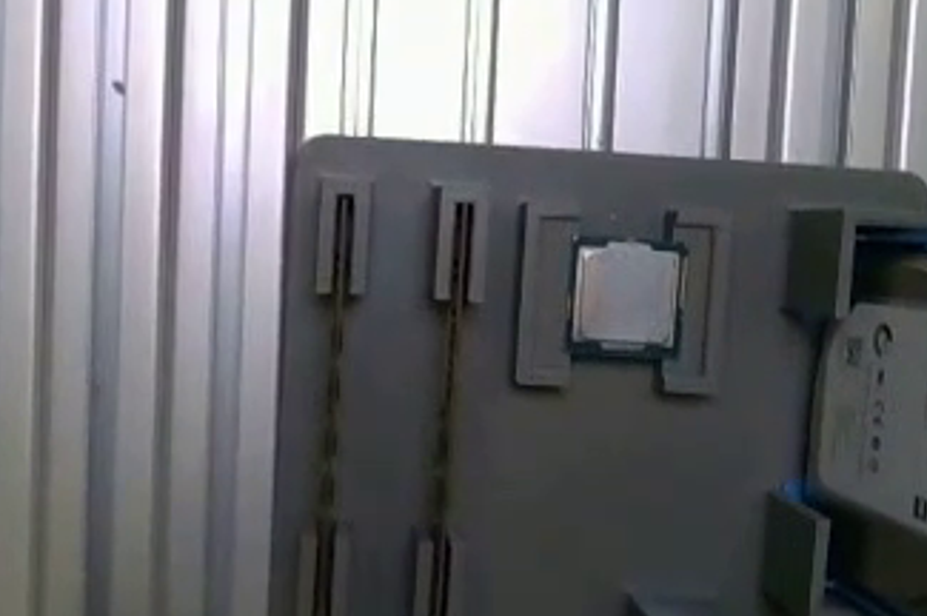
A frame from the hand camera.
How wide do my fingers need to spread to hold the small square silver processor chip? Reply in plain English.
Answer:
33mm or so.
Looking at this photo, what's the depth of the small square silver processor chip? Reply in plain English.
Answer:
351mm, roughly.
